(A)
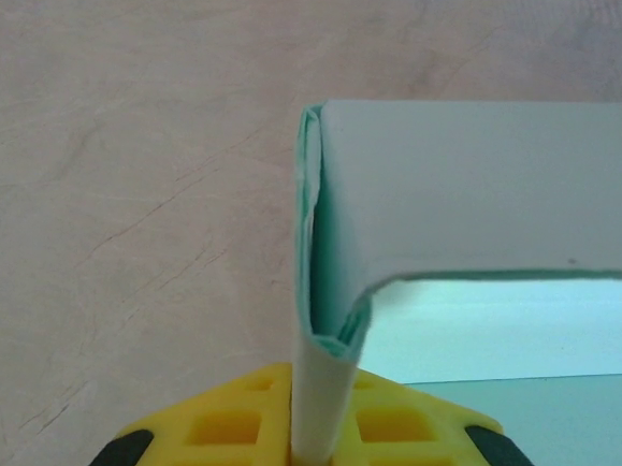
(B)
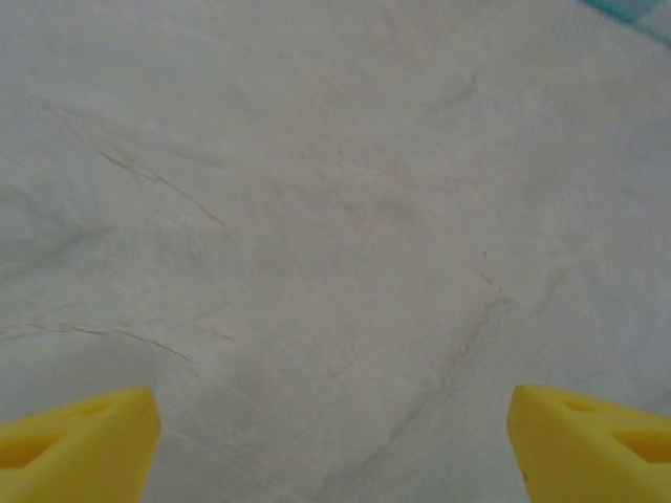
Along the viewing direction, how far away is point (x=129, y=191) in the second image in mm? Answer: 154 millimeters
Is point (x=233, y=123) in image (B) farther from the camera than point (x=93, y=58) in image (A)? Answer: No
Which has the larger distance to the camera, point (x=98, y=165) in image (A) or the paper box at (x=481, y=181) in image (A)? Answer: Point (x=98, y=165) in image (A)
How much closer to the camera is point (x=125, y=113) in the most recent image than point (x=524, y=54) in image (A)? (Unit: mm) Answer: 138 millimeters
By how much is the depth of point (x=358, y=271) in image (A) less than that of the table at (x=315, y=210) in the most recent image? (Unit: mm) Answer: 144 millimeters
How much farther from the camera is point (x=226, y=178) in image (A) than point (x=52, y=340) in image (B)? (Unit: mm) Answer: 59 millimeters
